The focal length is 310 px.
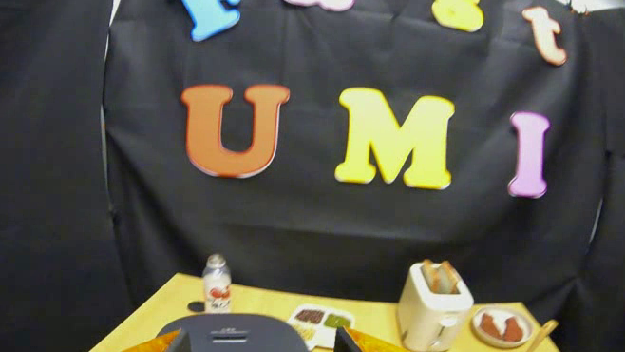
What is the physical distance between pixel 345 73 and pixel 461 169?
17.88 inches

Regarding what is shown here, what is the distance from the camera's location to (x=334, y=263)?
0.856 metres

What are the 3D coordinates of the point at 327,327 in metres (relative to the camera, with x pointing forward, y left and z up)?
(0.619, -0.044, -0.393)

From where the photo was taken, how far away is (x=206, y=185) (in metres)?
0.857

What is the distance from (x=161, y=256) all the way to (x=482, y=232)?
103.6 centimetres

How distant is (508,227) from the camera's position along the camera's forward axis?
78.9cm

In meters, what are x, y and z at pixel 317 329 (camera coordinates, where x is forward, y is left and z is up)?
(0.611, -0.022, -0.395)

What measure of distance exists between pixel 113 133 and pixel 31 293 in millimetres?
618

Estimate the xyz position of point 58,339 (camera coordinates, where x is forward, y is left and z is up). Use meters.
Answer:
(0.554, 0.782, -0.562)

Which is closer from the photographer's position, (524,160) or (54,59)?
(54,59)

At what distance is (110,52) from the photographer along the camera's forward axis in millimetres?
748

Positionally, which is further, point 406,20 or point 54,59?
point 406,20

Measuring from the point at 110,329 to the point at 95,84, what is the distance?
96.2cm

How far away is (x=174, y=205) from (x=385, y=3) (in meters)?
0.970

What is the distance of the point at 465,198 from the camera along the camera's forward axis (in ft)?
2.678

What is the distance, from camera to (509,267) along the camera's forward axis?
2.613 ft

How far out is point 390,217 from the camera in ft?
2.784

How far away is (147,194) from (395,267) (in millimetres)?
811

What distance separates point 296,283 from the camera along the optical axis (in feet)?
2.826

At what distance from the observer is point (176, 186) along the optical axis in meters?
0.845
